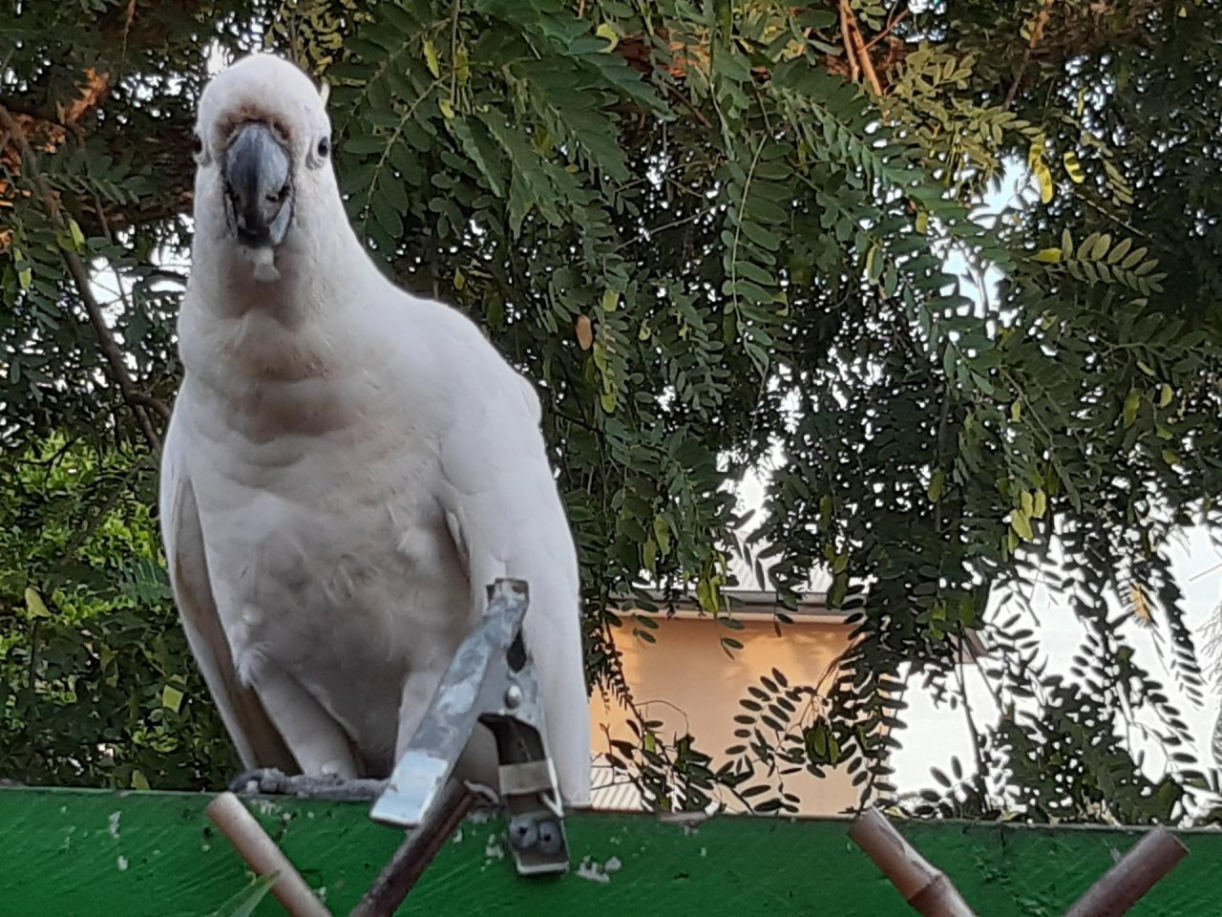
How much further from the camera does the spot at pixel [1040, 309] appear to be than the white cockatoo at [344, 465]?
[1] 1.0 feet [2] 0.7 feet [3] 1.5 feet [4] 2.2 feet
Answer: 1
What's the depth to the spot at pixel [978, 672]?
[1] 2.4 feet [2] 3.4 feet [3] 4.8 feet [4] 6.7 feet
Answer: 3
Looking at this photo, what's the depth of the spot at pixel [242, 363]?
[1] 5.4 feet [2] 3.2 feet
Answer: 2
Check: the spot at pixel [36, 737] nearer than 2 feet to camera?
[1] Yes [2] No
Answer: 2
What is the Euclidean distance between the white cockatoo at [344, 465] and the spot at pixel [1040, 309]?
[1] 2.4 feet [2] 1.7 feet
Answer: 2
